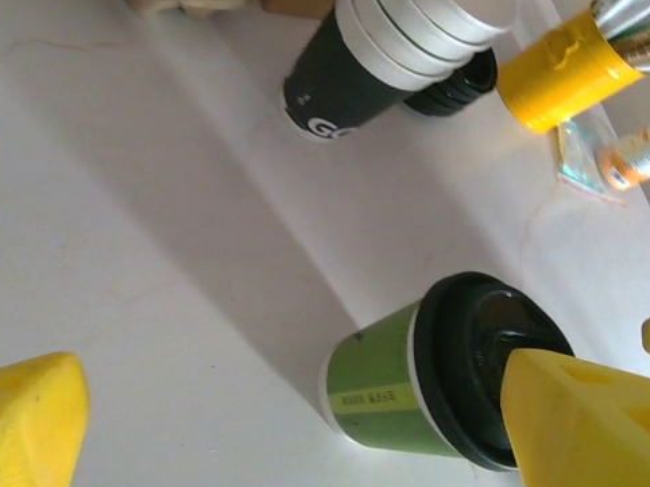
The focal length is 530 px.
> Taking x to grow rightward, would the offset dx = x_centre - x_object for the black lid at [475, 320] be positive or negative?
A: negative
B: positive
A
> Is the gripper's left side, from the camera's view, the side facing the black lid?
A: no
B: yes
A
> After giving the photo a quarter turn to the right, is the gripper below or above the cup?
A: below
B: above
B
